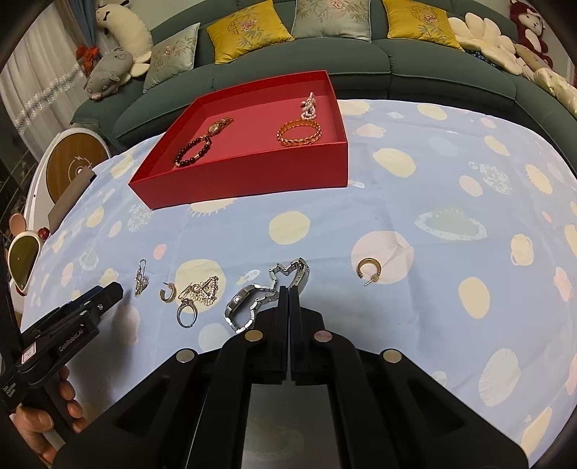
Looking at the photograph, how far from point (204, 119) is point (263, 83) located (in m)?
0.132

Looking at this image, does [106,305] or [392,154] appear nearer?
[106,305]

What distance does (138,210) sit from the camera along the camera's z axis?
0.839ft

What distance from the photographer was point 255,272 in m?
0.169

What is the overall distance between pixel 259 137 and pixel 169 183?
0.457 feet

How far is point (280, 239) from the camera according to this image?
0.595ft

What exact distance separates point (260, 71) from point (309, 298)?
85.3 centimetres

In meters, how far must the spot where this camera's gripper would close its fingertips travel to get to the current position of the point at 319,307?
0.028

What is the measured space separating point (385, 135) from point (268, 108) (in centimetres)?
20.2

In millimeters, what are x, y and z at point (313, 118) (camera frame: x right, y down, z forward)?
(35, -162, 280)

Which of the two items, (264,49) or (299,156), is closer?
(299,156)

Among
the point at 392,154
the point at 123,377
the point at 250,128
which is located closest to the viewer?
the point at 123,377

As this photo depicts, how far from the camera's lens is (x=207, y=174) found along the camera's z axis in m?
0.193

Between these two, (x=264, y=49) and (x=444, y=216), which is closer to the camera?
(x=444, y=216)

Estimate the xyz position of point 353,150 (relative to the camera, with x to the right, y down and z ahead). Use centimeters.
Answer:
(7.1, -9.2, 22.6)

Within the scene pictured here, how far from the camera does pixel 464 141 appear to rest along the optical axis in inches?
8.19

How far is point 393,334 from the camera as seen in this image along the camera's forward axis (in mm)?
122

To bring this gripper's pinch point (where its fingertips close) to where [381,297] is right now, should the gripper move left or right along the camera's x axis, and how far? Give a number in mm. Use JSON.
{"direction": "right", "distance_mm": 62}

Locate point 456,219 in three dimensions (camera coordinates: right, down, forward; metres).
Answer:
(0.147, -0.013, 0.155)

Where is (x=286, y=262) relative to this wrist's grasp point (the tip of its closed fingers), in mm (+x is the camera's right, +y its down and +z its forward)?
(-3, -15, 39)

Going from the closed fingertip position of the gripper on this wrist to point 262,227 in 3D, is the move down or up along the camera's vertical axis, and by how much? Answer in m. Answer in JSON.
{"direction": "up", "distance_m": 0.042}

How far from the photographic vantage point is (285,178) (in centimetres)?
19.3

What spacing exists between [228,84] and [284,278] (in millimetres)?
872

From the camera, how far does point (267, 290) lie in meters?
0.156

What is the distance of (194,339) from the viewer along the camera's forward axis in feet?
0.477

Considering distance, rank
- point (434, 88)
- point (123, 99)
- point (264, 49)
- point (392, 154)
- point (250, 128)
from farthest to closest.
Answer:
point (123, 99)
point (264, 49)
point (434, 88)
point (250, 128)
point (392, 154)

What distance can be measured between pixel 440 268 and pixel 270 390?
0.484ft
